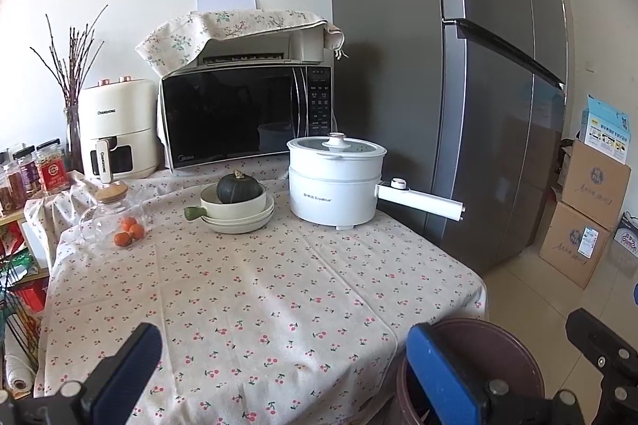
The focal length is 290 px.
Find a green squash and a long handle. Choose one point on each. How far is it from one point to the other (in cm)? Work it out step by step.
Green squash: at (233, 188), depth ≈ 62.8 cm
Long handle: at (445, 207), depth ≈ 55.4 cm
Gap in the image plane ≈ 45.6 cm
Depth gap = 62.8 − 55.4 = 7.4 cm
Straight-line distance = √(gap in the image plane² + depth gap²) = √(45.6² + 7.4²) = 46.2 cm
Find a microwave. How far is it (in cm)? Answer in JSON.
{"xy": [239, 111], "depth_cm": 68.0}
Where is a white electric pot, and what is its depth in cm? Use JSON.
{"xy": [334, 175], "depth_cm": 59.2}
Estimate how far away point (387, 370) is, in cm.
39.5
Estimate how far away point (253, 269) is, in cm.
52.8
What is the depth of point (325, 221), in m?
0.650
